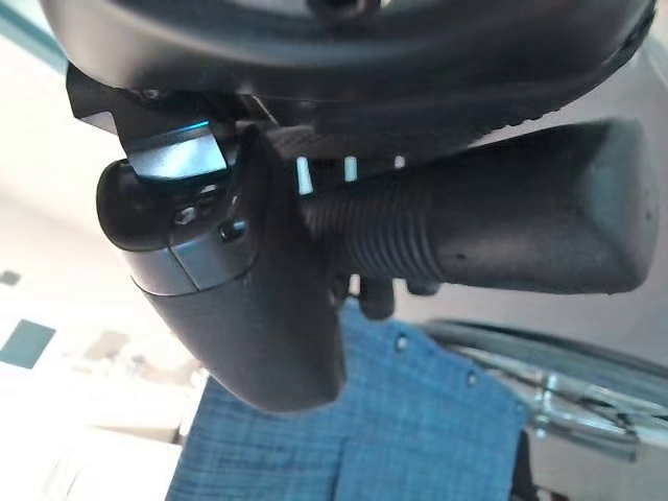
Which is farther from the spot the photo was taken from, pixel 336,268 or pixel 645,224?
pixel 336,268
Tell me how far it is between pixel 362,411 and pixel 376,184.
18.6 cm
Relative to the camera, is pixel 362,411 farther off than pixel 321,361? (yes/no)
yes
